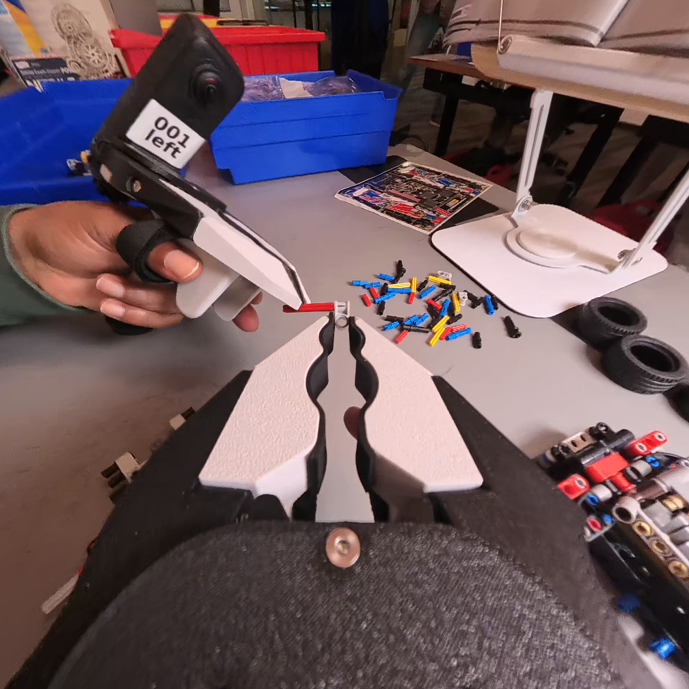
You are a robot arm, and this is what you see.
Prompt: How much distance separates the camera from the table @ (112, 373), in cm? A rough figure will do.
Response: 23

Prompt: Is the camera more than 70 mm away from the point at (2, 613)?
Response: yep

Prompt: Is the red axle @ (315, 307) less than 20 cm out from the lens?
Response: yep

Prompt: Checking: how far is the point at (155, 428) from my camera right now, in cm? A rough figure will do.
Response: 20

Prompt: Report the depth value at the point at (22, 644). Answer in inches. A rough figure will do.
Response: 5

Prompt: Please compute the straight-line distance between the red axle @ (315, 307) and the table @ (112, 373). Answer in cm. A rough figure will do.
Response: 19

